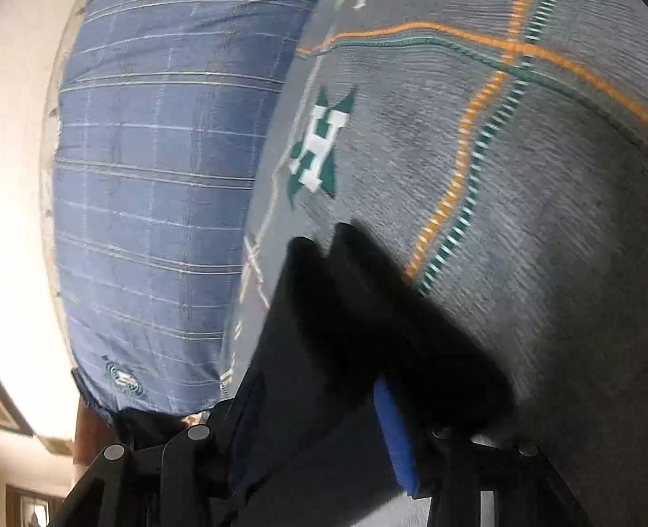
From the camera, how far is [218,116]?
35.3 centimetres

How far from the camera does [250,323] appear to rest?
303 mm

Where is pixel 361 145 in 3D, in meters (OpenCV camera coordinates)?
(0.019, -0.061, 0.143)

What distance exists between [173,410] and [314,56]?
0.811 m

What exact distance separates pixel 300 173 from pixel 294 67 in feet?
0.626

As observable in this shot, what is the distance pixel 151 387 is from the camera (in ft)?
1.972

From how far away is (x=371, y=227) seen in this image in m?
0.132

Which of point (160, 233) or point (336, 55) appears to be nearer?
point (336, 55)

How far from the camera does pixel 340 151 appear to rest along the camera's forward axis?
16.1cm

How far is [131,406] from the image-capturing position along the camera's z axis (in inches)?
25.18

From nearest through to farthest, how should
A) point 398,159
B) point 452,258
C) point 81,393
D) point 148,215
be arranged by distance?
1. point 452,258
2. point 398,159
3. point 148,215
4. point 81,393

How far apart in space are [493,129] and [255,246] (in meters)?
0.272

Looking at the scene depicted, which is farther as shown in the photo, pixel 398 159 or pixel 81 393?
pixel 81 393

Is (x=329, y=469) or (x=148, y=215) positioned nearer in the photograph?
(x=329, y=469)

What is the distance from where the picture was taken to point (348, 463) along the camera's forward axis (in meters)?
0.126

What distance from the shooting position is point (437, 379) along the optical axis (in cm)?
9.1

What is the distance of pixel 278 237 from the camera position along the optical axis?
9.56 inches

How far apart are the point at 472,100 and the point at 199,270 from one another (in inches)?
18.52

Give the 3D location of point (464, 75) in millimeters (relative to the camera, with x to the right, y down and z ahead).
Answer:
(52, -72, 85)

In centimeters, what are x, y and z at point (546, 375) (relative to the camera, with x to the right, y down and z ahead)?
(6.2, 2.8, 6.0)

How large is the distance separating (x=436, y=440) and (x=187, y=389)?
69.0 centimetres

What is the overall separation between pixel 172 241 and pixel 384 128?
16.47 inches

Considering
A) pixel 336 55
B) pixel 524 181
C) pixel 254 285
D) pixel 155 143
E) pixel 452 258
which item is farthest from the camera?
pixel 155 143
